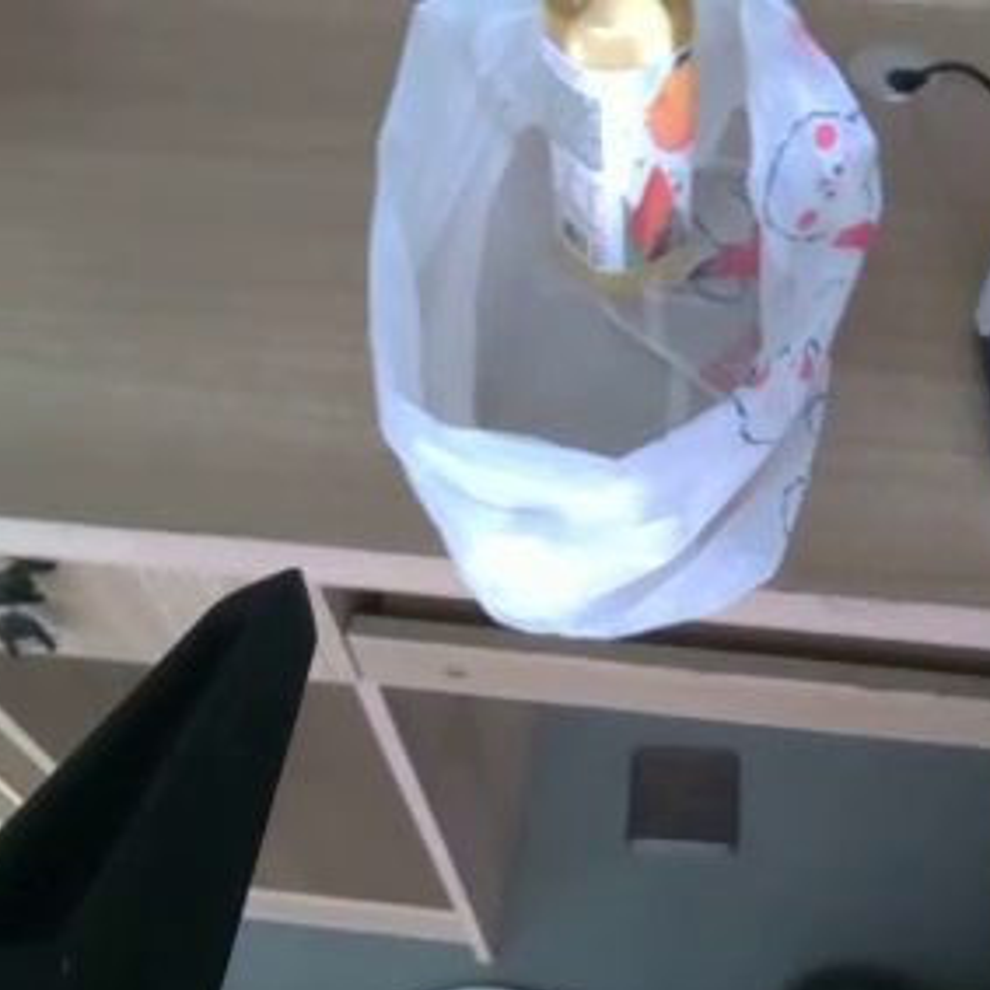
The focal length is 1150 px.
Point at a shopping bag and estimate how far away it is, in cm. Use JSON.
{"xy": [571, 386], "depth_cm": 54.1}
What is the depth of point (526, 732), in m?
1.186
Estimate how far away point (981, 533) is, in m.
0.501
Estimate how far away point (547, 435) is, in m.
0.524
